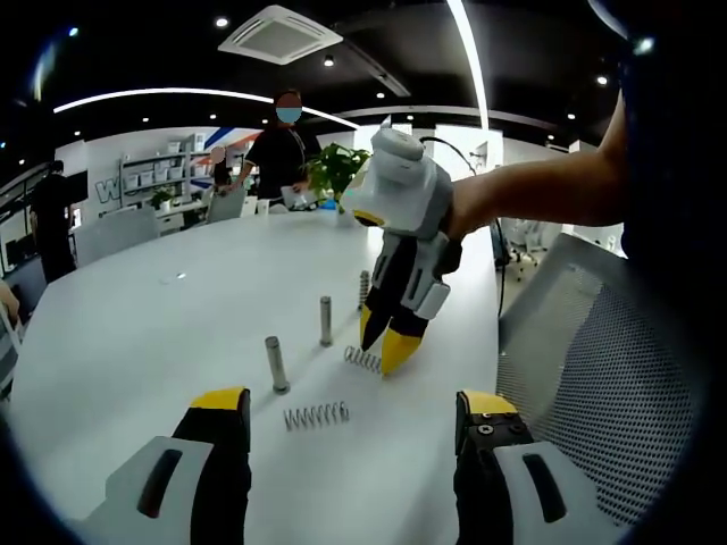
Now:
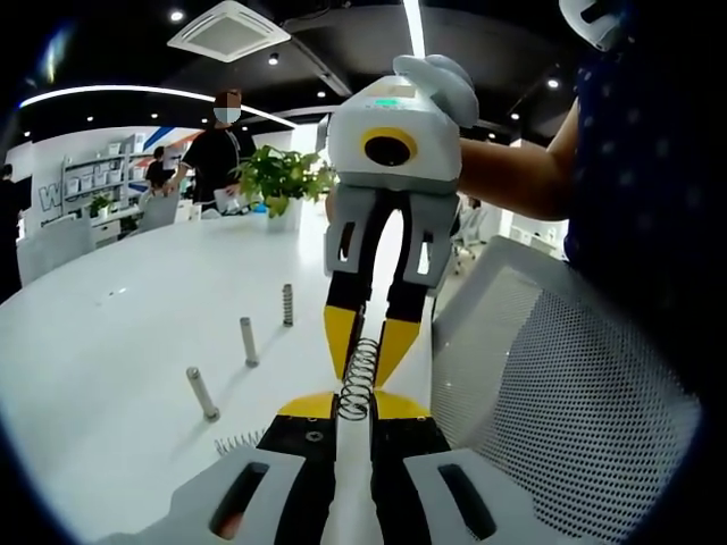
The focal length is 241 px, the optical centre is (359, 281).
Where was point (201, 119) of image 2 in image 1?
[261, 120]
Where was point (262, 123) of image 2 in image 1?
[323, 123]
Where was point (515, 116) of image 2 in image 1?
[570, 116]
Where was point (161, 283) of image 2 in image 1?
[232, 268]
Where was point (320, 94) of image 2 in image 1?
[380, 95]
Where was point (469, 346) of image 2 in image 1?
[534, 341]
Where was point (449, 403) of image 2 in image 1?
[511, 394]
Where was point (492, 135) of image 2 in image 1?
[551, 137]
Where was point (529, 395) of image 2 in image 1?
[587, 386]
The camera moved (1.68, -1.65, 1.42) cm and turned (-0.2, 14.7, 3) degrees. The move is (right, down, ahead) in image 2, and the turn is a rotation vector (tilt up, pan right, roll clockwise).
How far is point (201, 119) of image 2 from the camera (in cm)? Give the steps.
In image 1: (261, 120)
Lens distortion: too large to triangulate
Depth ≈ 329.3 cm
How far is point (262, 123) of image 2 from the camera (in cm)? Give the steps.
In image 1: (323, 123)
Lens distortion: too large to triangulate
Depth ≈ 465.7 cm
